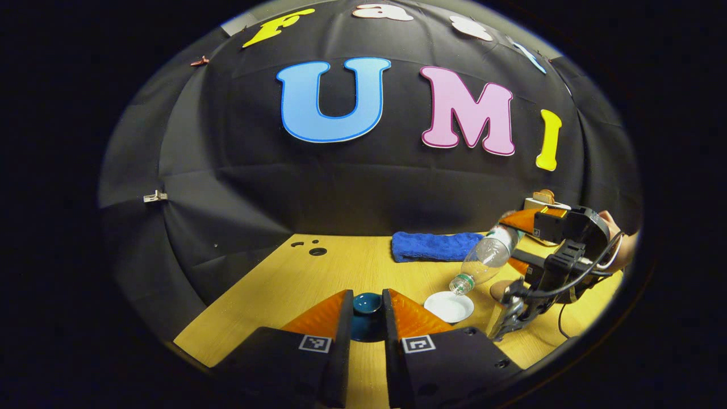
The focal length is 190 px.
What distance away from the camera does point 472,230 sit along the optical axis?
1.956 ft

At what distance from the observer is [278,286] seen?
340 millimetres

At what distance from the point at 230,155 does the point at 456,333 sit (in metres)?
0.684

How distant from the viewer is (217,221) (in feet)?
1.635

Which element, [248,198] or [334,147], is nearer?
[334,147]

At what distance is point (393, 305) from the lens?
0.360 feet

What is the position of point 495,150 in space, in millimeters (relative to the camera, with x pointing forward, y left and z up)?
(453, -407, 210)

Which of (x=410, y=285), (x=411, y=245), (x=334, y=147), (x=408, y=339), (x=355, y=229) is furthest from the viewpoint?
(x=355, y=229)

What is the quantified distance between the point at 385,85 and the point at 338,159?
279 mm

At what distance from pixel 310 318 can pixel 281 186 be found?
1.699 ft

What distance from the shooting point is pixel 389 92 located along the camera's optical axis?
0.404 meters

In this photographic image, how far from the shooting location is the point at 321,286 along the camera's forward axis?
0.357m

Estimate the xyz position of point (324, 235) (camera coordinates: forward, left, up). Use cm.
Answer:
(64.6, 15.7, -11.1)

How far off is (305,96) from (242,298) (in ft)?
1.886

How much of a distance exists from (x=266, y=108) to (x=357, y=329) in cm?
59.9

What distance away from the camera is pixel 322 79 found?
0.377 metres

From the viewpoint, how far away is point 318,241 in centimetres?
59.3

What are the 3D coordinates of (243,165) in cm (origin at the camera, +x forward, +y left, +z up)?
(47.6, 39.7, 15.8)

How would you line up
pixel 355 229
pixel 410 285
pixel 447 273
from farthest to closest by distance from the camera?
pixel 355 229
pixel 447 273
pixel 410 285

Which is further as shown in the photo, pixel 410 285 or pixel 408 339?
pixel 410 285

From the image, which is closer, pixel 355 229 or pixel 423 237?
pixel 423 237

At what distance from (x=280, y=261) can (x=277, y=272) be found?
0.061 m

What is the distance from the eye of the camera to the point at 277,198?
54.9 cm
